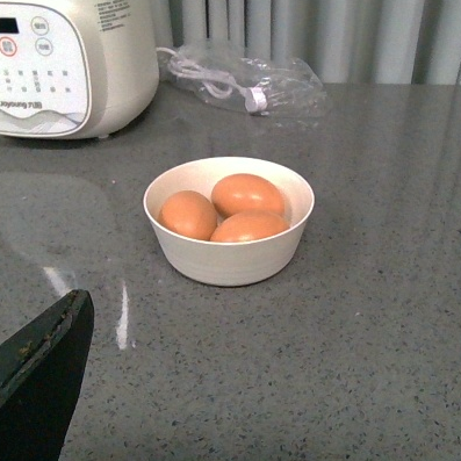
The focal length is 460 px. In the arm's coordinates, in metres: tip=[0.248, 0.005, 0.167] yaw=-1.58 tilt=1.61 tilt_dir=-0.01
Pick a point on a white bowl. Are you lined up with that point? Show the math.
White bowl: at (228, 252)
Going straight down, the gripper lands: below the picture
Gap right in the picture ≈ -0.015 m
Gap up in the picture ≈ 0.158 m
Picture right, in the arm's axes = (cos(yaw), sin(yaw)) = (cos(-1.58), sin(-1.58)) = (-0.009, -1.000)
Picture up, in the arm's axes = (-sin(yaw), cos(yaw)) = (1.000, -0.009)
Move = gap right × picture right + gap up × picture up = -0.015 × (-0.009, -1.000) + 0.158 × (1.000, -0.009) = (0.158, 0.014) m
New position = tip + move = (0.248, 0.005) + (0.158, 0.014) = (0.406, 0.019) m
Distance to move = √(0.158² + 0.014²) = 0.159 m
Lined up (within 0.02 m)? 0.159 ≥ 0.02, so no
